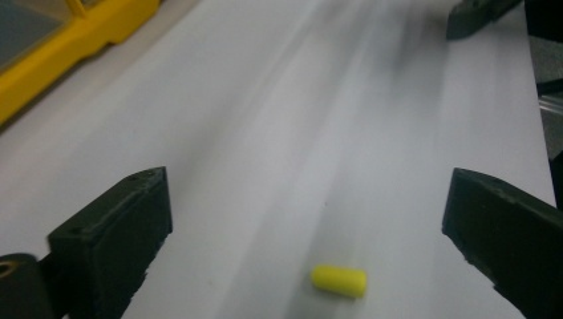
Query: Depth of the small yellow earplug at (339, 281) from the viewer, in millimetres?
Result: 131 mm
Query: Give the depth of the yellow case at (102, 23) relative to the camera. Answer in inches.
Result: 8 in
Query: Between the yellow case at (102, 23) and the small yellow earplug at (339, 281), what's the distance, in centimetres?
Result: 23 cm
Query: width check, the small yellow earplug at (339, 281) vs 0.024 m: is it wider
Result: no
